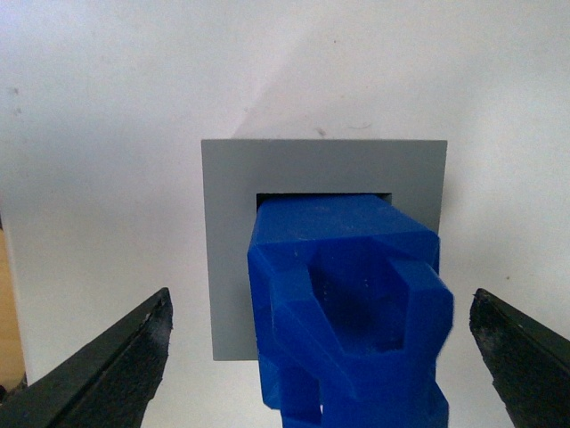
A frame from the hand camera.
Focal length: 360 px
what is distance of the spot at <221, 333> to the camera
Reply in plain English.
Looks like 0.147 m.
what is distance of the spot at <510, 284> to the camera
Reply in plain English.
Looks like 0.237 m.
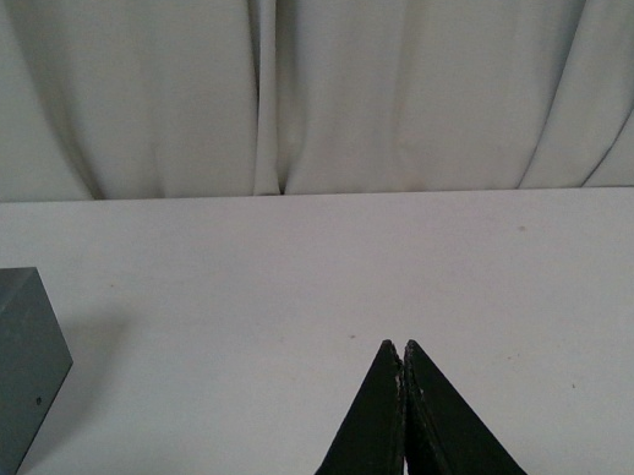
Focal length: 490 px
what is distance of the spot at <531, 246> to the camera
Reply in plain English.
Looks like 0.470 m.
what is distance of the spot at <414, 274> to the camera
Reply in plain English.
Looks like 0.436 m.
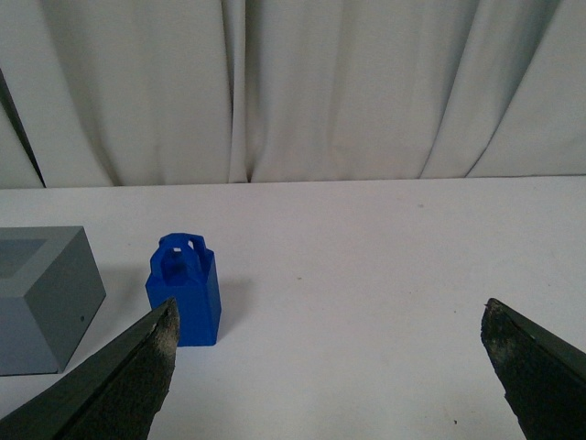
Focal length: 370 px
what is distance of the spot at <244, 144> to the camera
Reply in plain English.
Looks like 0.554 m.
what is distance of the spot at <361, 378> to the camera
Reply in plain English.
Looks like 0.285 m.
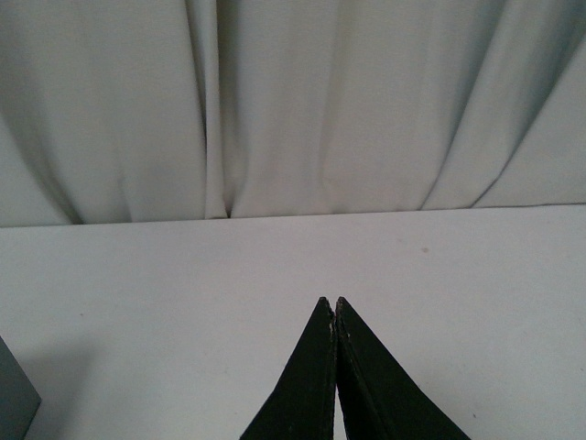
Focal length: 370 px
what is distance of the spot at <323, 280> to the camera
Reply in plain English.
Looks like 0.420 m.
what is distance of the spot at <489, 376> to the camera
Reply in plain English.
Looks like 0.314 m.
